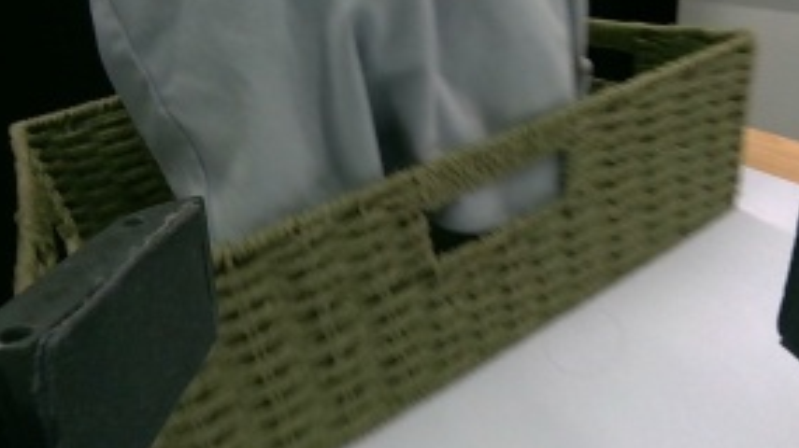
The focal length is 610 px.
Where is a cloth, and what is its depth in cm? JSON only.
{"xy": [340, 15], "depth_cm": 23.4}
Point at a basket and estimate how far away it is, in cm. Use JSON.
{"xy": [466, 309], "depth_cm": 29.0}
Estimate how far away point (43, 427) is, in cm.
5.9
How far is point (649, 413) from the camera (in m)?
0.271
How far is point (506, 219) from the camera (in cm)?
29.1
